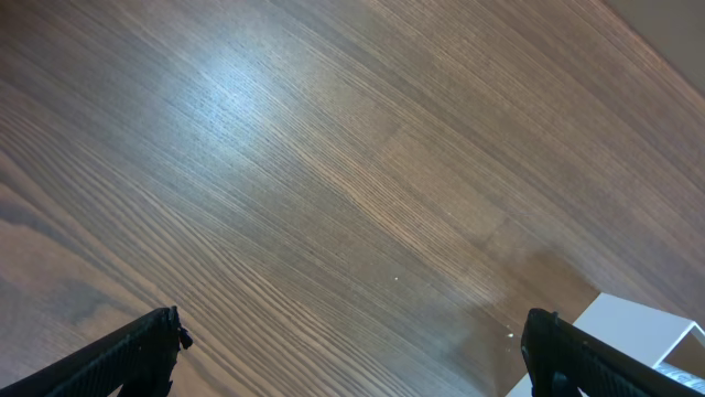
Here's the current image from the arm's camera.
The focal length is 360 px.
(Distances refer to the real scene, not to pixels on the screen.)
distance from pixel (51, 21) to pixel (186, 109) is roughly 6.1 inches
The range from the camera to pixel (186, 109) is 14.7 inches.
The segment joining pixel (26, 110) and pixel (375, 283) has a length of 15.6 inches.
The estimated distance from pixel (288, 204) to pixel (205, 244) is 3.7 inches.
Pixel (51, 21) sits 14.0 inches from the camera.
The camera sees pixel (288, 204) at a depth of 15.2 inches.
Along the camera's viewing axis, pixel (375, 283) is 15.6 inches out.
